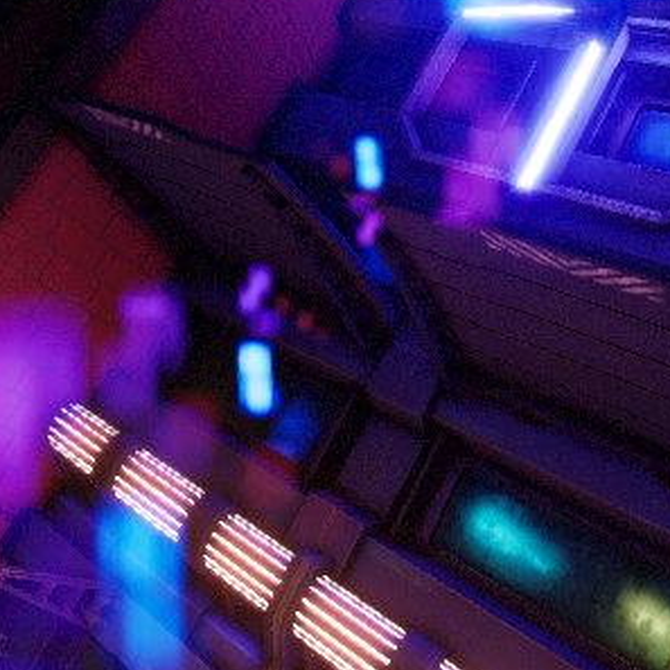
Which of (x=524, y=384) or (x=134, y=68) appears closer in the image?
(x=524, y=384)

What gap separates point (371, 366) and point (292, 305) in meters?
1.56

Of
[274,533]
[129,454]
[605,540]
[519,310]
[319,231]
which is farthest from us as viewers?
[129,454]

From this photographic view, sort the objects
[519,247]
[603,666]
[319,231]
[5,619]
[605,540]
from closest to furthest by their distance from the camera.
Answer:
1. [519,247]
2. [319,231]
3. [603,666]
4. [605,540]
5. [5,619]

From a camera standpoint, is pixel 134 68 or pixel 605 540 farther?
pixel 134 68

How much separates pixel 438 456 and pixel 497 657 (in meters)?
2.44

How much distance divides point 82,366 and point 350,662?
588cm

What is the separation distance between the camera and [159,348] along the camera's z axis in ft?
40.7

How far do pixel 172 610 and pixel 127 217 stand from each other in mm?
5600

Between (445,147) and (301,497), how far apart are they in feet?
18.5

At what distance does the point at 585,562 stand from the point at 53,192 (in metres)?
8.26

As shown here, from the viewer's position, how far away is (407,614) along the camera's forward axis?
29.0 ft

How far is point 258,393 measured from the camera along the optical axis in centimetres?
1154

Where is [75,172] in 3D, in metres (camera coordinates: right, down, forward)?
(-3.62, -2.30, 9.78)

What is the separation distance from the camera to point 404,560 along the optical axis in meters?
9.07

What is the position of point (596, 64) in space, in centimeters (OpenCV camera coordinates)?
(372, -390, 1000)

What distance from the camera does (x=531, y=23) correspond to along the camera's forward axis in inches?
427

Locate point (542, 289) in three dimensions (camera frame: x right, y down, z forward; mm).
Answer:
(1699, -403, 5973)

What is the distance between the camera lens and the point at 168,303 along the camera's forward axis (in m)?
12.3

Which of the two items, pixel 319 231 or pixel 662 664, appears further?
pixel 662 664

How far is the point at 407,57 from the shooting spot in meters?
12.7

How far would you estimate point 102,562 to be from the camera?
431 inches

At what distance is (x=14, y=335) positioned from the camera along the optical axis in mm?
10045
